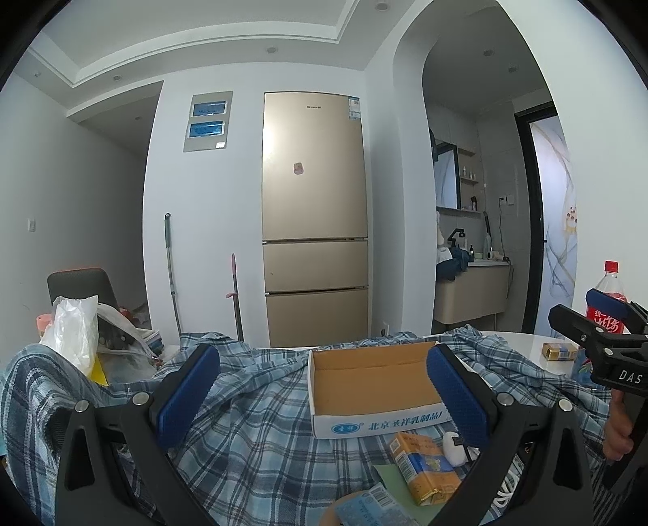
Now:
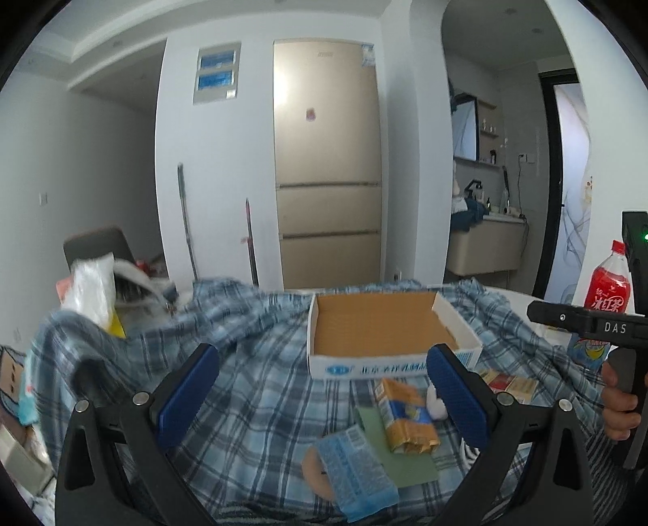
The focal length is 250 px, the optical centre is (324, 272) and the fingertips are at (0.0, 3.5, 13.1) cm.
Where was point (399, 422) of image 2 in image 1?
[423, 475]
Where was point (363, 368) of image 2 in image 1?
[372, 425]
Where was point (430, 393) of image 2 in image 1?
[446, 442]
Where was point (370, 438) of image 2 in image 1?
[394, 494]
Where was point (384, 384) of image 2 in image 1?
[399, 439]
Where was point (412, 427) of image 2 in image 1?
[436, 477]
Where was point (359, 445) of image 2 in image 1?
[387, 504]
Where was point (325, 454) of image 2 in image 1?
[348, 518]
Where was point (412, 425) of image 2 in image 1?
[436, 476]
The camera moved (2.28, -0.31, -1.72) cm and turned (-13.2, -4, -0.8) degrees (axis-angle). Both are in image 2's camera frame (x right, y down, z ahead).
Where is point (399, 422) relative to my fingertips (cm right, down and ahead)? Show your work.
Match in image 1: (423, 475)
Lens distortion: too large to triangulate
Depth ~ 19.0 cm
Right of the camera ~ 6.9 cm
Down from the camera ~ 13.6 cm
From the fingertips = (right, down, depth) - fingertips = (6.9, 13.6, 19.0) - (0.0, 3.5, 13.1) = (6.9, 10.1, 5.9) cm
If I closed now, would that point be between the fingertips? no
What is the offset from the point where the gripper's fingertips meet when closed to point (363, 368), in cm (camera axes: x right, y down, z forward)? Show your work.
Match in image 1: (372, 425)
Lens distortion: too large to triangulate
Depth ~ 28.8 cm
Right of the camera ~ 4.8 cm
Down from the camera ~ 11.8 cm
From the fingertips = (right, down, depth) - fingertips = (4.8, 11.8, 28.8) - (0.0, 3.5, 13.1) = (4.8, 8.3, 15.7) cm
If I closed now, would that point be between the fingertips? no
